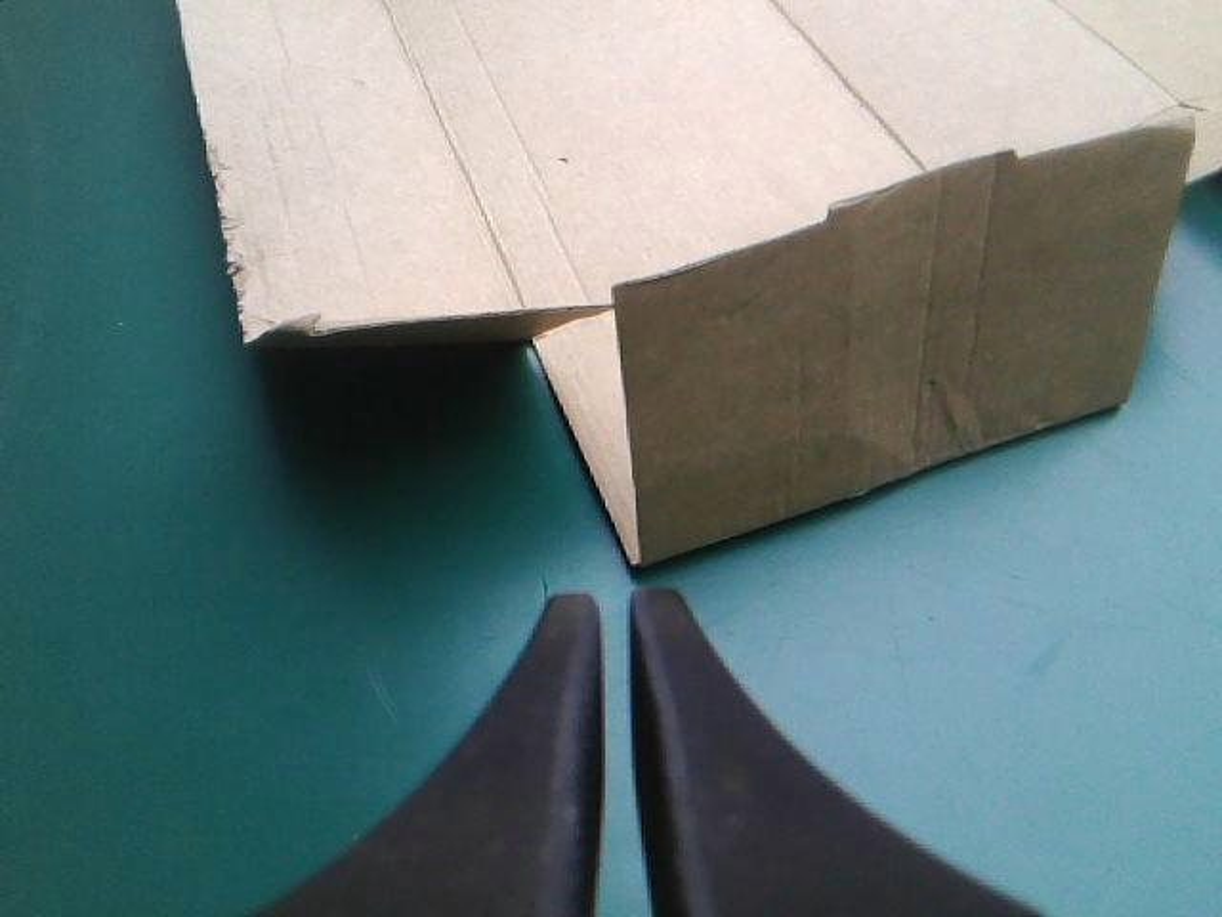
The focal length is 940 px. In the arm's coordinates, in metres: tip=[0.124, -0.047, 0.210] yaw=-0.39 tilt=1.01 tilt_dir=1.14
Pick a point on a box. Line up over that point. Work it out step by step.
Box: at (898, 325)
Going straight down, the gripper lands at: (590, 895)
Offset right in the image ≈ 0.084 m
Offset up in the image ≈ 0.127 m
Image right, in the arm's axes = (cos(yaw), sin(yaw)) = (cos(-0.39), sin(-0.39)) = (0.925, -0.380)
Image up, in the arm's axes = (-sin(yaw), cos(yaw)) = (0.380, 0.925)
Move = offset right · image right + offset up · image up = 0.084 · (0.925, -0.380) + 0.127 · (0.380, 0.925) = (0.126, 0.086) m
New position = tip + move = (0.124, -0.047) + (0.126, 0.086) = (0.250, 0.039) m
Length of the move = √(0.126² + 0.086²) = 0.153 m
Lined up to begin with (within 0.02 m)? 0.153 ≥ 0.02, so no
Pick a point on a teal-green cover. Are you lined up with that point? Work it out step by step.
Teal-green cover: at (134, 633)
Going straight down, the gripper lands at: (590, 895)
Offset right in the image ≈ -0.133 m
Offset up in the image ≈ 0.074 m
Image right, in the arm's axes = (cos(yaw), sin(yaw)) = (cos(-0.39), sin(-0.39)) = (0.925, -0.380)
Image up, in the arm's axes = (-sin(yaw), cos(yaw)) = (0.380, 0.925)
Move = offset right · image right + offset up · image up = -0.133 · (0.925, -0.380) + 0.074 · (0.380, 0.925) = (-0.095, 0.119) m
New position = tip + move = (0.124, -0.047) + (-0.095, 0.119) = (0.029, 0.072) m
Length of the move = √((-0.095)² + 0.119²) = 0.152 m
Lined up (within 0.02 m)? 0.152 ≥ 0.02, so no
